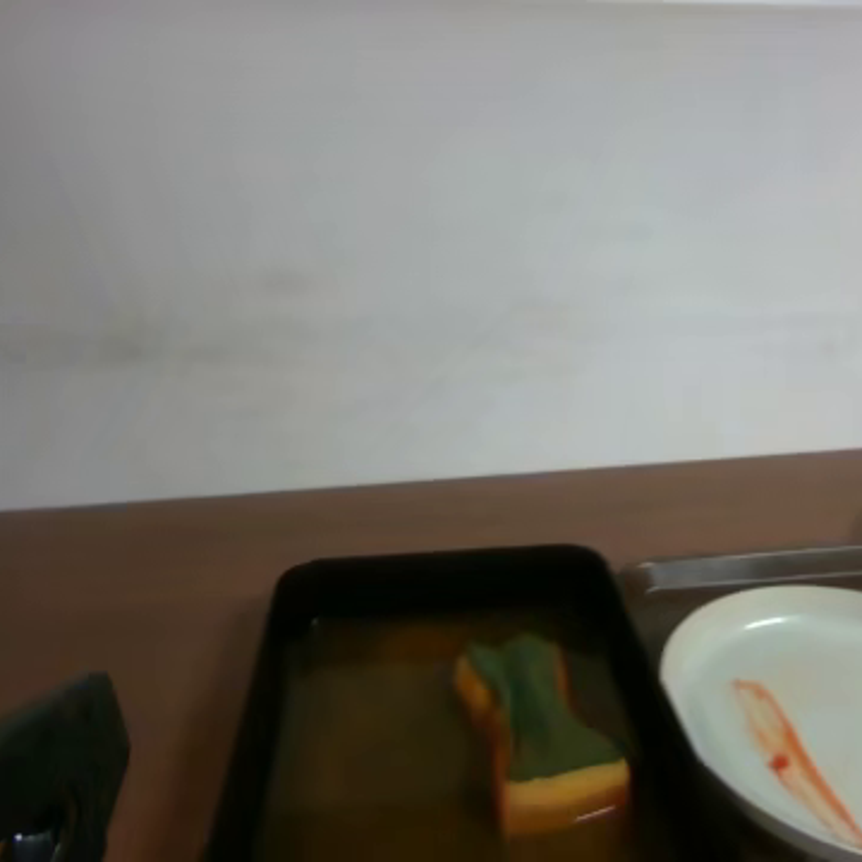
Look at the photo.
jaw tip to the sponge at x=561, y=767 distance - 0.256 meters
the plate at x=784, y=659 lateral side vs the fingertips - right
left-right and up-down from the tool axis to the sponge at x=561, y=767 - 0.022 meters right, 0.198 meters down
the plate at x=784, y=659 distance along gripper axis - 0.257 meters
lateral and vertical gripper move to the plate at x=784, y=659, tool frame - 0.150 meters right, 0.227 meters down
